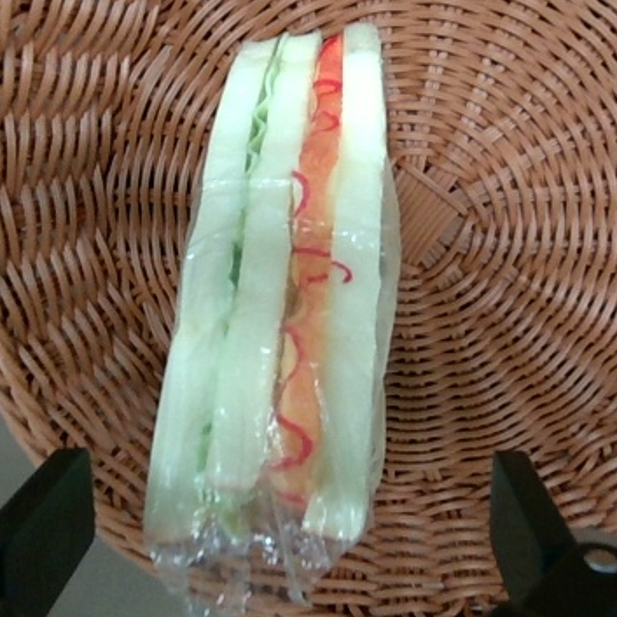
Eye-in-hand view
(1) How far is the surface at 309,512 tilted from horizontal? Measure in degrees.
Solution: 17
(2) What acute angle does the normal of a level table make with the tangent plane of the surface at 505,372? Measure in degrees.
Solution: 87
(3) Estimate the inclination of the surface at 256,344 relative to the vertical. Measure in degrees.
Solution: 51
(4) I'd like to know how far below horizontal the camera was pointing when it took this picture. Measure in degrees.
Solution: 71
